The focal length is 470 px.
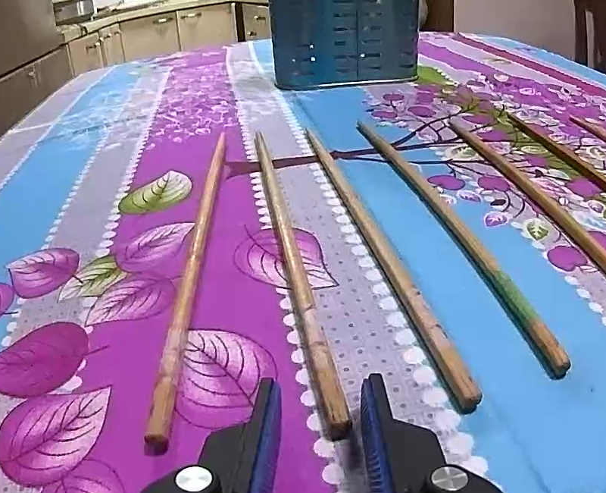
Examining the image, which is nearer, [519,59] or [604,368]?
[604,368]

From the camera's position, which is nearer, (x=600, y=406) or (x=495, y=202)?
(x=600, y=406)

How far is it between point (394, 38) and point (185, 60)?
0.366 meters

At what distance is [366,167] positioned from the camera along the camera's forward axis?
10.61 inches

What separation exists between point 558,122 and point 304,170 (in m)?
0.231

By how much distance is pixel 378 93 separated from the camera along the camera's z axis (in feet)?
1.340

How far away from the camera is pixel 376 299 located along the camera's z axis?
0.568ft

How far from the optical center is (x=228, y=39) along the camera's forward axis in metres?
2.953

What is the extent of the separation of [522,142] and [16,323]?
32.3 centimetres

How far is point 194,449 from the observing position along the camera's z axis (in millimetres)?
122

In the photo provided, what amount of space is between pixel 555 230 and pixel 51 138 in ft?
1.383

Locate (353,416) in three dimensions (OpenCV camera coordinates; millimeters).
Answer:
(15, 49, 129)

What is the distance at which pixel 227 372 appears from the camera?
0.147m

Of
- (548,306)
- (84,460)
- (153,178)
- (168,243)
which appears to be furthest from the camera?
(153,178)

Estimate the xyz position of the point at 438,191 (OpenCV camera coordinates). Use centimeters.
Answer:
(7.3, -3.0, 24.2)

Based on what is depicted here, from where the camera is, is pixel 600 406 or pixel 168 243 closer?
pixel 600 406

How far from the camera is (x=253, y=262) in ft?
0.649

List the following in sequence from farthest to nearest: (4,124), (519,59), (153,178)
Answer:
(4,124) > (519,59) > (153,178)

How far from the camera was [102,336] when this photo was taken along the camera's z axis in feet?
0.539

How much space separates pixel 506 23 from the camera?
5.149ft

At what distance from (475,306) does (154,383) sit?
11.6 centimetres

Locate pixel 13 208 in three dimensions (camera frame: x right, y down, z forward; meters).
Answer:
(-0.196, -0.028, 0.272)

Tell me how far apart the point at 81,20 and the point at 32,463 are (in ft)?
10.917
